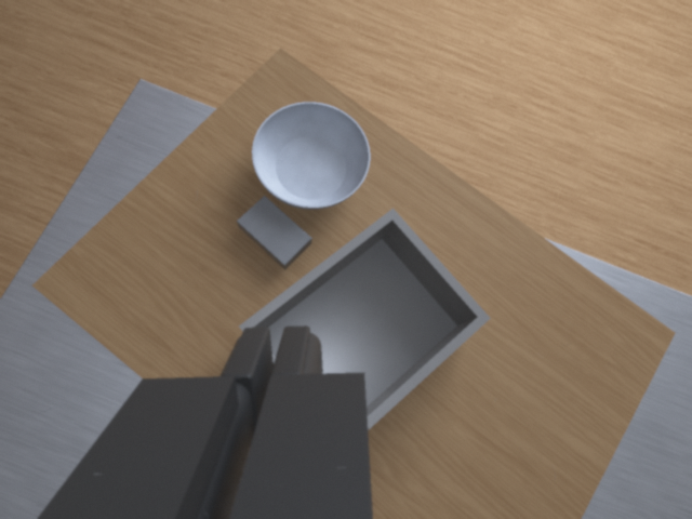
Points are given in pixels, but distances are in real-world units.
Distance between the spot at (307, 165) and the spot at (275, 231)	8 cm
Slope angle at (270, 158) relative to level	40°
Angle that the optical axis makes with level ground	73°
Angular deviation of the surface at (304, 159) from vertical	90°
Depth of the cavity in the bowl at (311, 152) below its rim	3 cm
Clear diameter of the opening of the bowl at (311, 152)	10 cm
